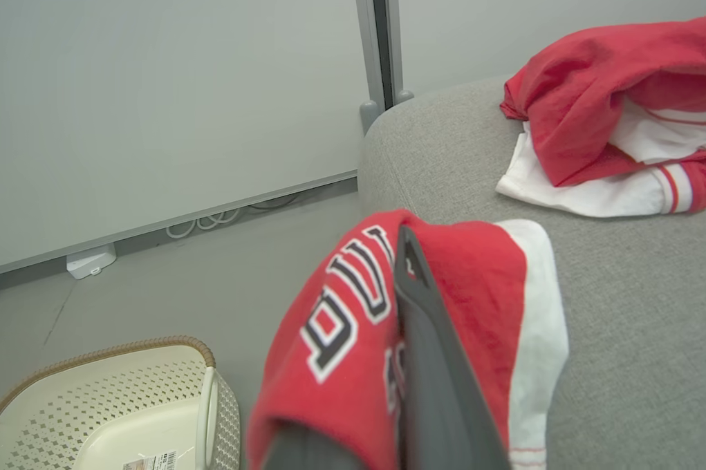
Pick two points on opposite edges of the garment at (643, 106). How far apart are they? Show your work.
True span ≈ 12.5 cm
Edge pixels: (638, 24), (651, 213)
Apparent span = √((651 − 638)² + (213 − 24)²) = 189 px
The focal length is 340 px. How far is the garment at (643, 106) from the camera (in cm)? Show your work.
Distance = focal length × true span / apparent span = 340 × 12.5 / 189 = 22.5 cm
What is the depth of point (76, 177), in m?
0.62
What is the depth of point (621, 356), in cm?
17.6
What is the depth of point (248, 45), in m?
0.57
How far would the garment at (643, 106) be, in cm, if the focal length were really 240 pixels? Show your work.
Distance = focal length × true span / apparent span = 240 × 12.5 / 189 = 15.9 cm
